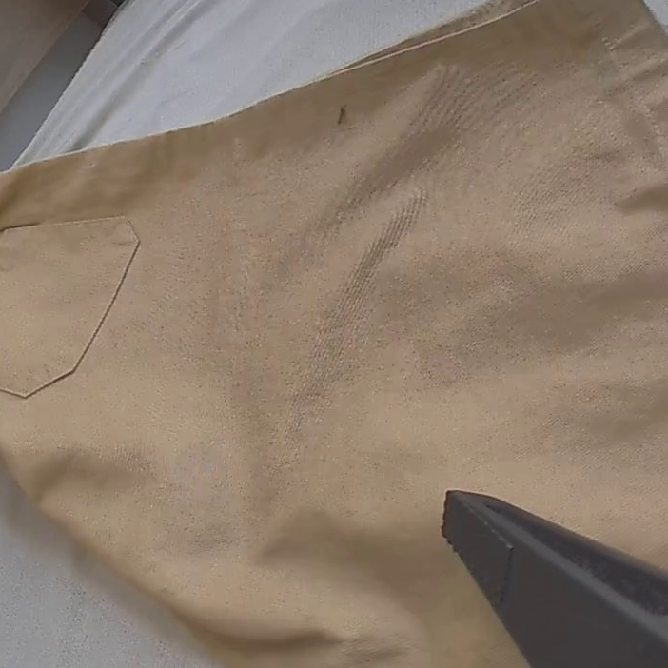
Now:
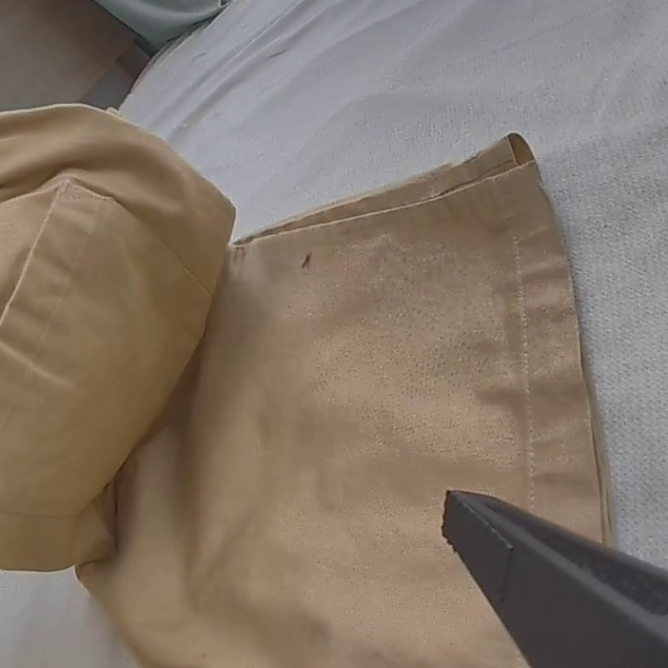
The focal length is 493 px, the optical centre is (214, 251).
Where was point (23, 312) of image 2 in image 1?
moved
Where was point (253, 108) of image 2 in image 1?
[217, 33]
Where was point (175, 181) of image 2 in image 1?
moved
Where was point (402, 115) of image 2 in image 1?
[361, 14]
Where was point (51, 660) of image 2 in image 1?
[20, 591]
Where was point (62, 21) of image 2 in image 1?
out of view
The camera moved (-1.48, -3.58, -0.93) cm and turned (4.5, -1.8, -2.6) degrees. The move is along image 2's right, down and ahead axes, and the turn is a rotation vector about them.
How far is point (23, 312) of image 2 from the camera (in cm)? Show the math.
In image 1: it moved, so can't triangulate
Depth ≈ 16.9 cm
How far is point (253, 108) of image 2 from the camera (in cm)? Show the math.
In image 1: (217, 33)
Lens distortion: too large to triangulate
Depth ≈ 54.0 cm
